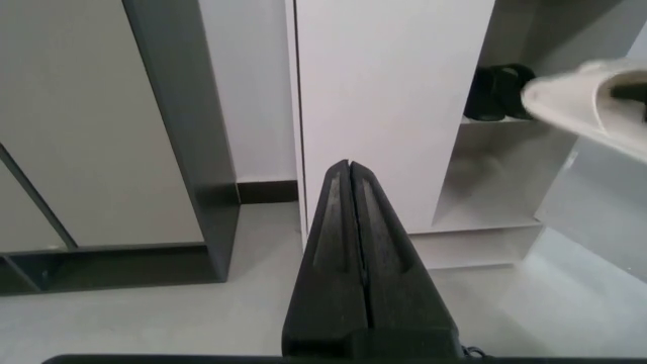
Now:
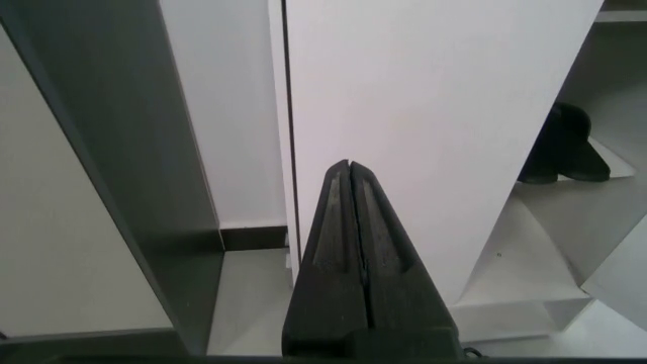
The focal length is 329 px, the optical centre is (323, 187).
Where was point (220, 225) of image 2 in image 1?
[237, 180]
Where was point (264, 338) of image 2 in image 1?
[275, 266]
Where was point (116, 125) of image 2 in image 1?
[171, 71]
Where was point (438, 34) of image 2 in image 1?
out of view
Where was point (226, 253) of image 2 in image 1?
[242, 206]
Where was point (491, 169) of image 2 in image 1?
[443, 99]
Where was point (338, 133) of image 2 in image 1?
[329, 69]
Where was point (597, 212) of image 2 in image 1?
[544, 152]
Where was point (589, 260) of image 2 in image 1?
[539, 192]
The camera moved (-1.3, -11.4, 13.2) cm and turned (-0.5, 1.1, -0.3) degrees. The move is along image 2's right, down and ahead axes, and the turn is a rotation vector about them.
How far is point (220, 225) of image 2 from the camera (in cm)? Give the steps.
Same point in image 1: (237, 180)
Lens distortion: small
With the camera's turn undone = (237, 180) rotated by (0.5, -1.1, 0.3) degrees = (230, 177)
Parallax in y = 177 - 225 = -48 px
Pixels from centre = 177 - 187 = -10 px
Depth = (focal length * move down - pixels from centre * move ahead) / parallax = (329 * (-11.4) - (-10) * 13.2) / (-48) = (-3750.6 - (-132)) / (-48) = -3618.6 / (-48) = 75.4 cm
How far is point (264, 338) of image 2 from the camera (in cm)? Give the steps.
Same point in image 1: (275, 266)
Lens distortion: small
With the camera's turn undone = (275, 266) rotated by (0.5, -1.1, 0.3) degrees = (268, 263)
Parallax in y = 263 - 338 = -75 px
Pixels from centre = 263 - 187 = 76 px
Depth = (focal length * move down - pixels from centre * move ahead) / parallax = (329 * (-11.4) - 76 * 13.2) / (-75) = (-3750.6 - 1003.2) / (-75) = -4753.8 / (-75) = 63.4 cm
